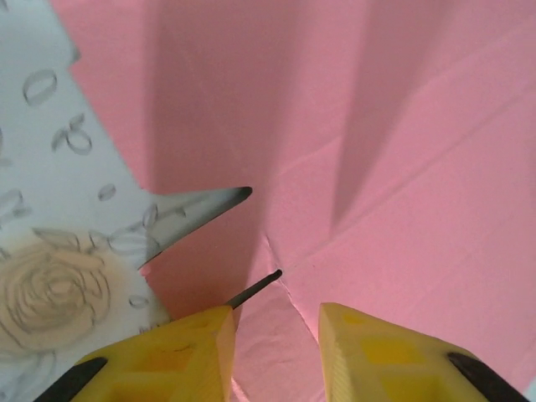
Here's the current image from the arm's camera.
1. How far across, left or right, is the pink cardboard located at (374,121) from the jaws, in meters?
0.036 meters right
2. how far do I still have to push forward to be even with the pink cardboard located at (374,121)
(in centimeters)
5.0 centimeters
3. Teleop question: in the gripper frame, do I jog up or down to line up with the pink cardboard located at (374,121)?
up
